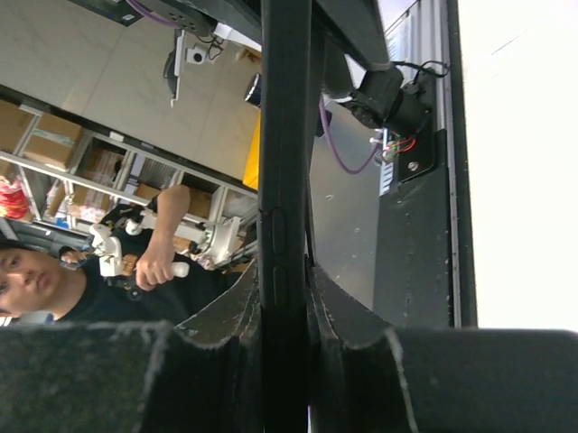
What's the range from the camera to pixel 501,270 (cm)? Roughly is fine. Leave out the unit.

36

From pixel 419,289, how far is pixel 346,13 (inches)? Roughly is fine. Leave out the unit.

15

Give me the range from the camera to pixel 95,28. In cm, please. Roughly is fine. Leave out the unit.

248

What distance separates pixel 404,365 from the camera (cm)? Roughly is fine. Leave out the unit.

3

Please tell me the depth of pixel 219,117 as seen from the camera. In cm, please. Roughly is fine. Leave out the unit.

282

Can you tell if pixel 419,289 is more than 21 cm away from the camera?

Yes

